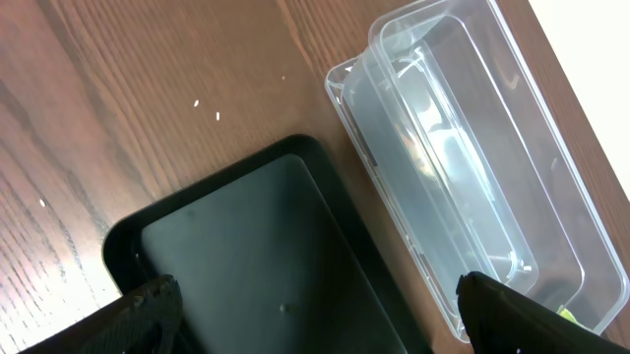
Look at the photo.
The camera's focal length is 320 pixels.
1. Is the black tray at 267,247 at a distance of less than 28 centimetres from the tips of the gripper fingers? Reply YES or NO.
YES.
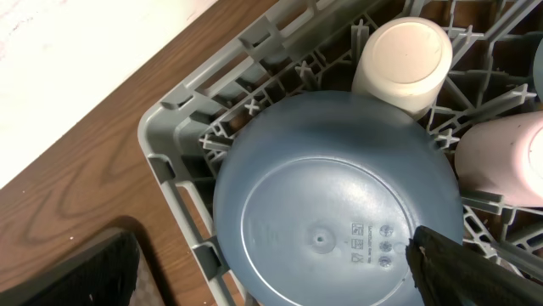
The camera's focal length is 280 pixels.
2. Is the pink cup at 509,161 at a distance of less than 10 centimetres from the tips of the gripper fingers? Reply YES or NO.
NO.
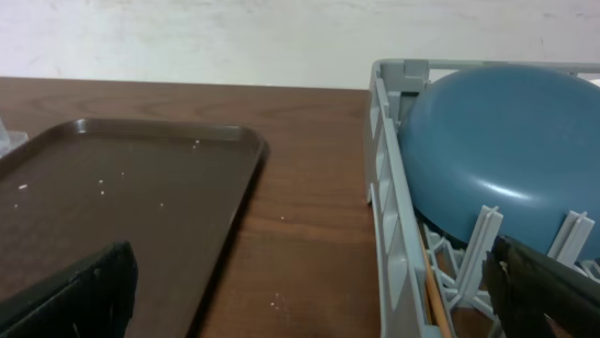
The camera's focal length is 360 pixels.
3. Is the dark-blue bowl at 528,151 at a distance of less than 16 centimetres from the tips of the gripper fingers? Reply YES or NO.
NO.
